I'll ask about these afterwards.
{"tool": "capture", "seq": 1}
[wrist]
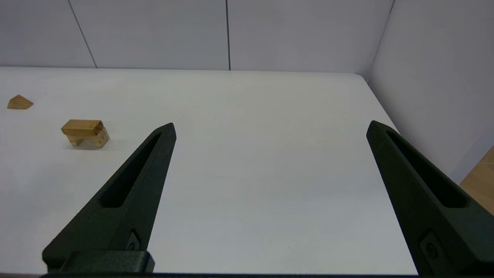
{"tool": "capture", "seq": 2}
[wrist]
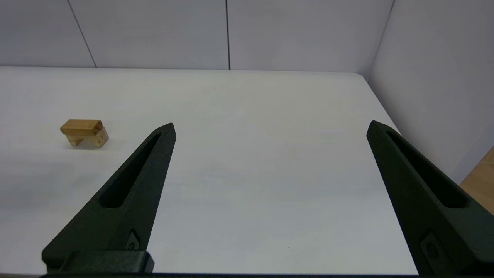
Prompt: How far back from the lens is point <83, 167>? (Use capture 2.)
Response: ~0.394m

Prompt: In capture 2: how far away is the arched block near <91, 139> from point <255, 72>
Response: ~0.425m

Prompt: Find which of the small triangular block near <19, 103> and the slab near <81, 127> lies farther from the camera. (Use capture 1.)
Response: the small triangular block

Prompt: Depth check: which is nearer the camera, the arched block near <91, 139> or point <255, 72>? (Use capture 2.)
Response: the arched block near <91, 139>

